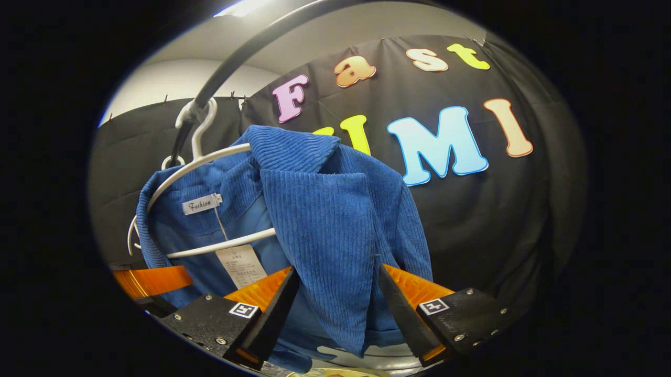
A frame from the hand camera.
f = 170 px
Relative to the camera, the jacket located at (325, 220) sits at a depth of 12 centimeters.
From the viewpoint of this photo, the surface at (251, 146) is 13 centimeters away.
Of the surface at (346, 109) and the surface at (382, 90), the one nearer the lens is the surface at (382, 90).
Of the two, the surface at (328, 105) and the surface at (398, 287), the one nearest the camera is the surface at (398, 287).
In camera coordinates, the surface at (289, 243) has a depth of 12 centimeters.
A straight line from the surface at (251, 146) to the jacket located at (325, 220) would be 9 centimeters long.
